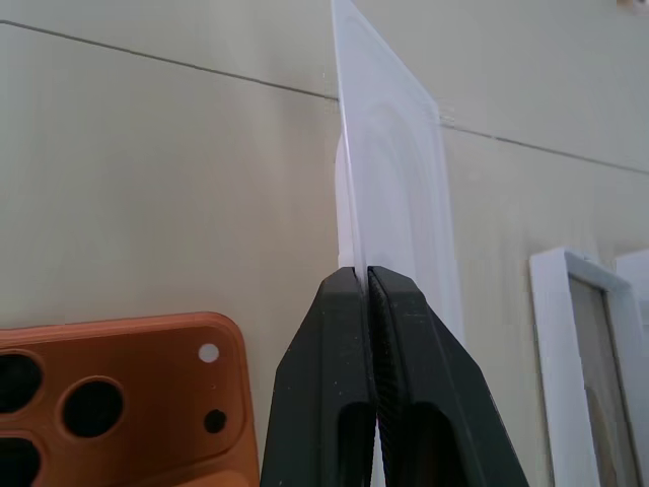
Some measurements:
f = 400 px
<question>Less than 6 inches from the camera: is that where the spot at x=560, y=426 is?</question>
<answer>No.</answer>
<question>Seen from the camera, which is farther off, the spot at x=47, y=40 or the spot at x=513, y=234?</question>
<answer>spot at x=513, y=234</answer>
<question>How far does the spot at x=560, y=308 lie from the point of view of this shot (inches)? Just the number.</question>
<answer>9.7</answer>
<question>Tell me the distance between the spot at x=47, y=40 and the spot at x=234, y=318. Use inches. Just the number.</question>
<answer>4.9</answer>
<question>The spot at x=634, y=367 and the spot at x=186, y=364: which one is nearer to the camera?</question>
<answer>spot at x=186, y=364</answer>
